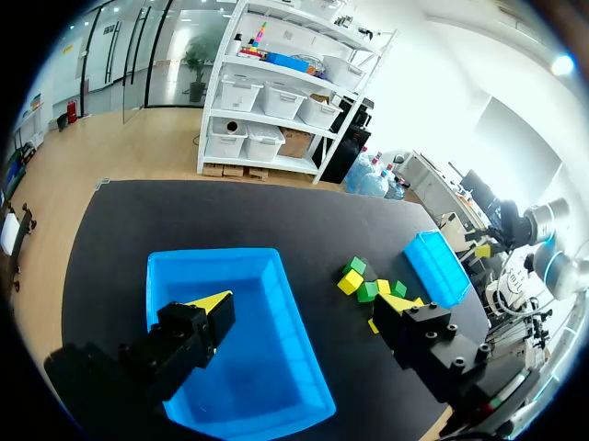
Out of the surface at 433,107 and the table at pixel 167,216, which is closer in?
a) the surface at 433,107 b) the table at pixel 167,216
b)
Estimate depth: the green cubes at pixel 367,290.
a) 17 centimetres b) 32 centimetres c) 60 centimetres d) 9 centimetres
b)
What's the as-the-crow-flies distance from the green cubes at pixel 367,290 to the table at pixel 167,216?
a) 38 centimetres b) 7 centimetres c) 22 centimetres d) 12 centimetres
a)
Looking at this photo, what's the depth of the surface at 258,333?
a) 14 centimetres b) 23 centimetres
b)
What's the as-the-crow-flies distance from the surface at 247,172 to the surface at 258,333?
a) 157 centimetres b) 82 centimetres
a)
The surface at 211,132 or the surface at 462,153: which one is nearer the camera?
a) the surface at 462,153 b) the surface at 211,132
b)
